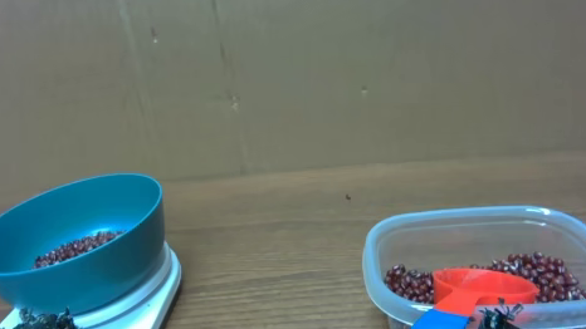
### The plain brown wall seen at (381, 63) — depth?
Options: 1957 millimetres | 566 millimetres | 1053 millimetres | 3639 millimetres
566 millimetres

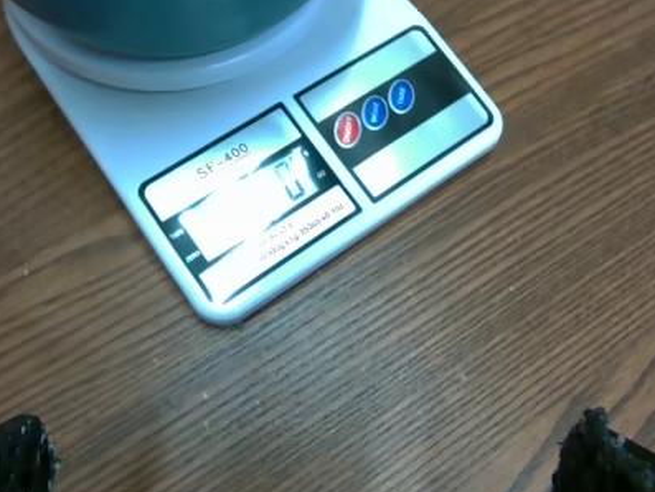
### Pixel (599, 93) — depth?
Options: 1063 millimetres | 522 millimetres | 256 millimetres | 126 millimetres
256 millimetres

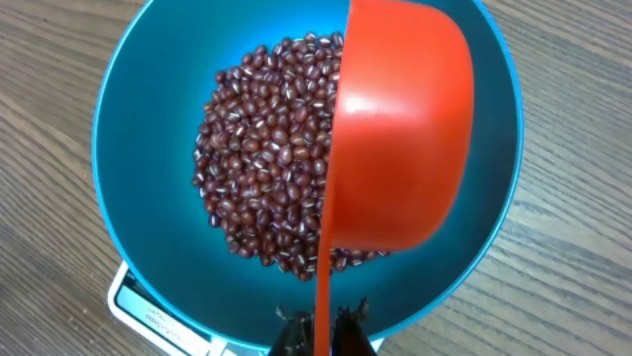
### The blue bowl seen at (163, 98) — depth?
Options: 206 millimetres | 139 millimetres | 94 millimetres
206 millimetres

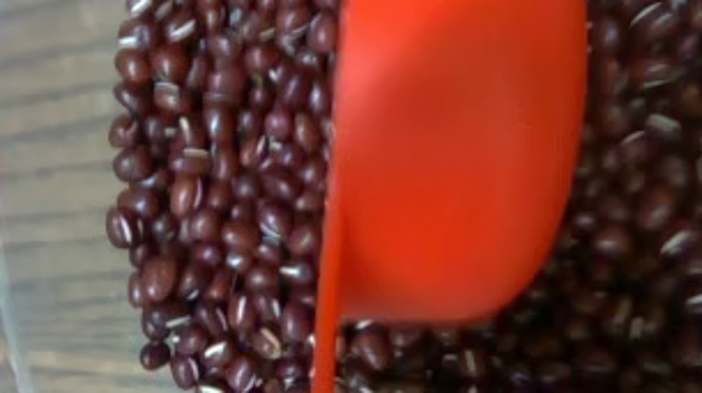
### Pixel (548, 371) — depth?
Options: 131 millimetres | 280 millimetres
131 millimetres

